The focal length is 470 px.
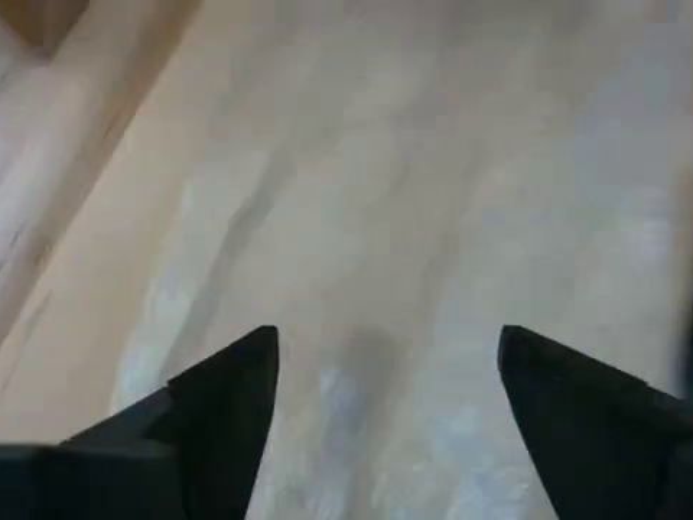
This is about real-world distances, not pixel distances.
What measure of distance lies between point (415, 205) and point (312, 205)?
0.213 feet

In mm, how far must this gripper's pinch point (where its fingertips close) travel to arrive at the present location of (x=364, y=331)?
176

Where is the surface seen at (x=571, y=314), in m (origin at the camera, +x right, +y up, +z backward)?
(0.140, -0.034, -0.290)

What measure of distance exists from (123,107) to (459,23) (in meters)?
0.233

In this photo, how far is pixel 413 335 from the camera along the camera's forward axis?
0.933 feet

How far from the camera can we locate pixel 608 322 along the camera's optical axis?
0.951 feet

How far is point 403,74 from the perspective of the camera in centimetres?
31.4

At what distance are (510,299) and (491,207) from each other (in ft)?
0.197

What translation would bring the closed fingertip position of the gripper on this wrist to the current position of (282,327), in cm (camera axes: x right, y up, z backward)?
(-4.9, -2.0, -17.3)

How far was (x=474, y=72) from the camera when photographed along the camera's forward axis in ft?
1.038

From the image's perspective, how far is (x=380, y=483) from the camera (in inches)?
10.61

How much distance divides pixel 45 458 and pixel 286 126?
0.946 feet

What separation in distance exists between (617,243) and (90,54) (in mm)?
367

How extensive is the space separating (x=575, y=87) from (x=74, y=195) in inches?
13.27

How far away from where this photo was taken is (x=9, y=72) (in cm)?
30.6

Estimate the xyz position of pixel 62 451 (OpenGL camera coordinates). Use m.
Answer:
(-0.023, -0.016, -0.038)

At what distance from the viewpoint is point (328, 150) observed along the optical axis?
303 mm

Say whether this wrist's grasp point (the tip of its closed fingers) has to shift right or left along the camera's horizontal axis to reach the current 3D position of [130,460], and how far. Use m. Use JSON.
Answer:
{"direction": "left", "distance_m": 0.033}

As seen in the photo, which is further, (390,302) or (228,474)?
(390,302)

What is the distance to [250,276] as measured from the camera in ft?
0.939

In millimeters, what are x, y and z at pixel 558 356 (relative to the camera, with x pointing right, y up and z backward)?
(39, -18, -87)

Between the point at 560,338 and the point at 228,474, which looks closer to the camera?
the point at 228,474

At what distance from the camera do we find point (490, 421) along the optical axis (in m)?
0.278

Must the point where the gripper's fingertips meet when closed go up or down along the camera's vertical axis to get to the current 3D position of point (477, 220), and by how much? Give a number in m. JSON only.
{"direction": "up", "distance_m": 0.045}
